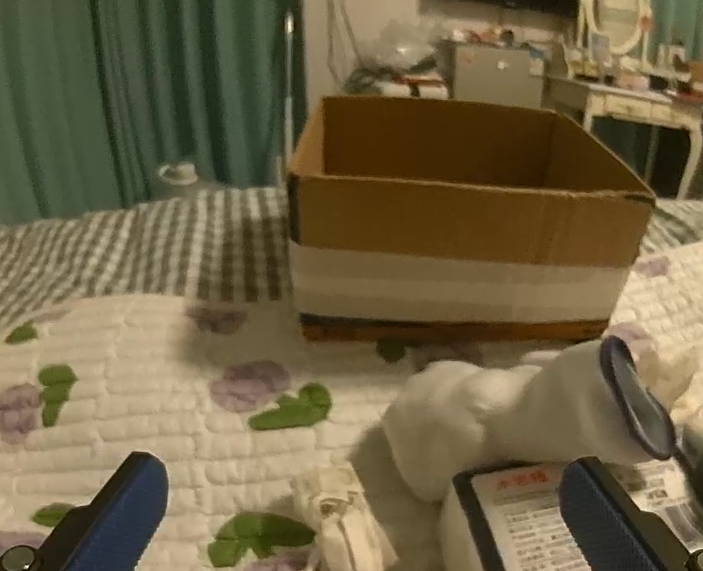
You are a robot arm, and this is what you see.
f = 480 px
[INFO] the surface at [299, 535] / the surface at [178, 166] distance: 1451 millimetres
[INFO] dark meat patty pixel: no dark meat patty in this image
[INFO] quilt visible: yes
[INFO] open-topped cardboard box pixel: [463, 214]
